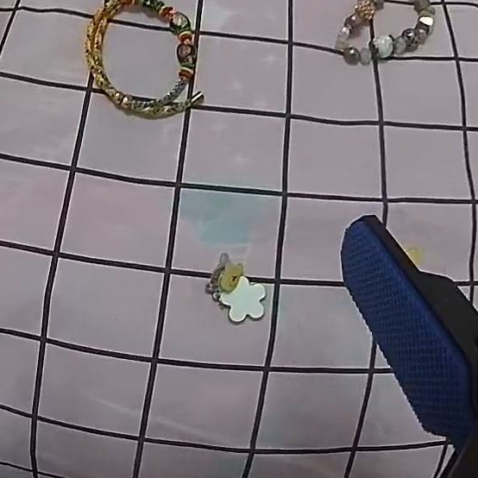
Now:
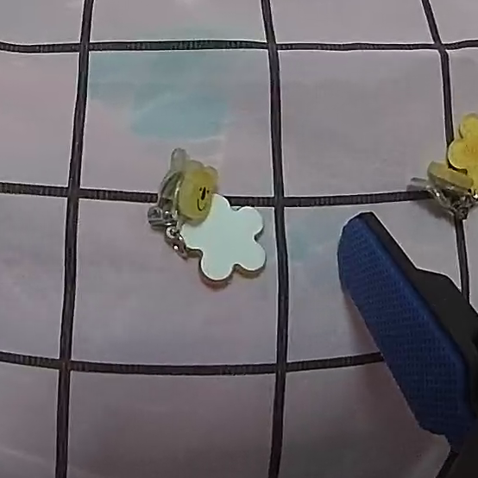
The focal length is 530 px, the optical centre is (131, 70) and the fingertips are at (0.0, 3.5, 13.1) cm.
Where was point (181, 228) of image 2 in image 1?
[220, 294]
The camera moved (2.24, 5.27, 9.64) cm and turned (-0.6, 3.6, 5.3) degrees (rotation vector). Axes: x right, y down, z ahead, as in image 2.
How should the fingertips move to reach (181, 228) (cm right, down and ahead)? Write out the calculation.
Match in image 1: (220, 294)
Lens distortion: too large to triangulate
Depth: about 11.1 cm
Right of the camera = (x - centre x) * depth / focal length = (181 - 131) * 11.1 / 530 = 1.0 cm
Down from the camera = (y - centre y) * depth / focal length = (228 - 70) * 11.1 / 530 = 3.3 cm
Offset = (right, down, depth) - fingertips = (1.0, 3.3, 11.1) - (0.0, 3.5, 13.1) = (1.0, -0.2, -2.0) cm
If I closed now, would that point be between the fingertips? yes
